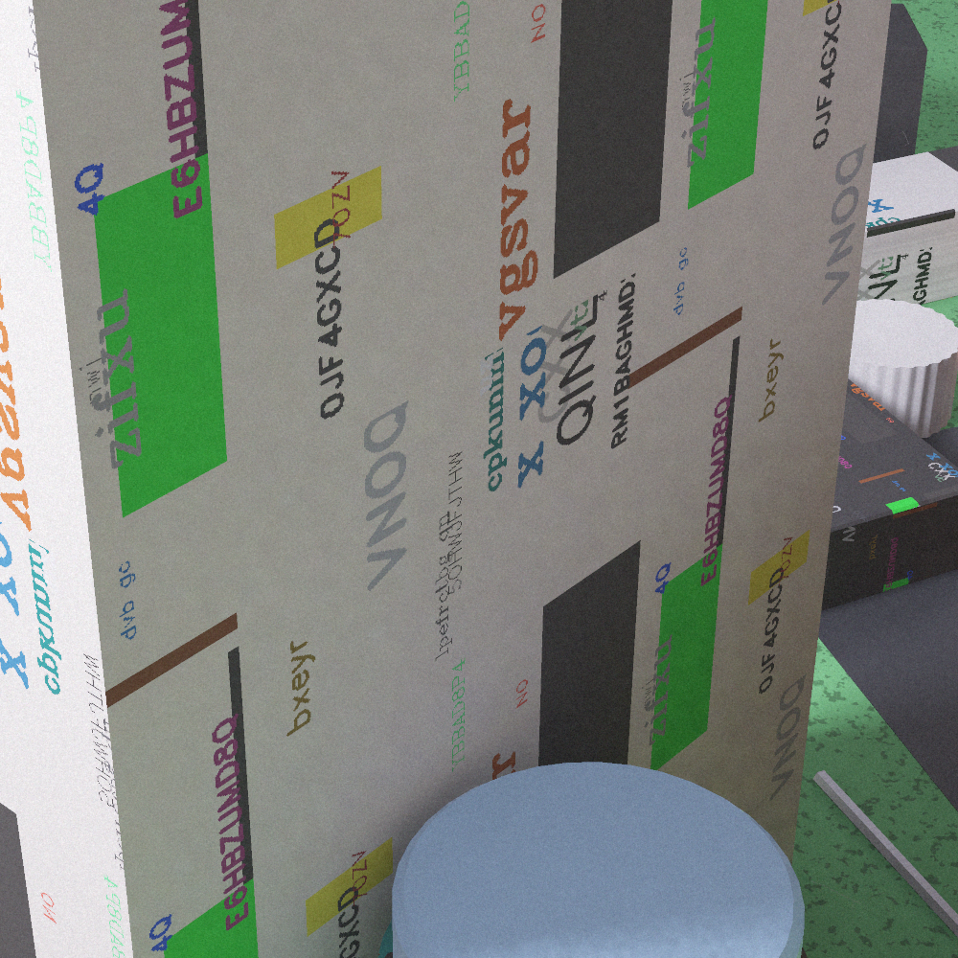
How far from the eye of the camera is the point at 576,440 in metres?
0.393

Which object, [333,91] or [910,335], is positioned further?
[910,335]

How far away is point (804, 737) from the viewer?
51.6 cm

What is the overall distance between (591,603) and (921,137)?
0.528m

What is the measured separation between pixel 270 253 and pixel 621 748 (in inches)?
6.73

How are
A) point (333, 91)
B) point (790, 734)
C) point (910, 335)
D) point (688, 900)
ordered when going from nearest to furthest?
1. point (333, 91)
2. point (688, 900)
3. point (790, 734)
4. point (910, 335)

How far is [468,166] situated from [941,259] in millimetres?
461

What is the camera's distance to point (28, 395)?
0.990 ft

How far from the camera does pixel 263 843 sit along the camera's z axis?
0.366m

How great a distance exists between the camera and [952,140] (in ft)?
2.934

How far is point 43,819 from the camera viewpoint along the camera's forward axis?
1.153 feet

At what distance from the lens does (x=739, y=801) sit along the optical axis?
50.2cm

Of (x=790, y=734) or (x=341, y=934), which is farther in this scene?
(x=790, y=734)

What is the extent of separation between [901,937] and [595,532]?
0.167m

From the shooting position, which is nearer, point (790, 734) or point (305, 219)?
point (305, 219)

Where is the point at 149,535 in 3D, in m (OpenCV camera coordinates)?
(-0.047, 0.008, 0.316)

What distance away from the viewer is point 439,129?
1.087 ft

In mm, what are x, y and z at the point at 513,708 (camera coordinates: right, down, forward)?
(6, 42, 411)

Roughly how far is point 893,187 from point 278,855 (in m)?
0.472

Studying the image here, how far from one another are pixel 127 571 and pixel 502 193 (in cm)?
8.6

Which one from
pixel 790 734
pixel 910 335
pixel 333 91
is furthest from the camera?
pixel 910 335

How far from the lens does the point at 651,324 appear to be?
397 millimetres

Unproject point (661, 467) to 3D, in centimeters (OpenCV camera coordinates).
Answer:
(3.4, -0.2, 41.9)
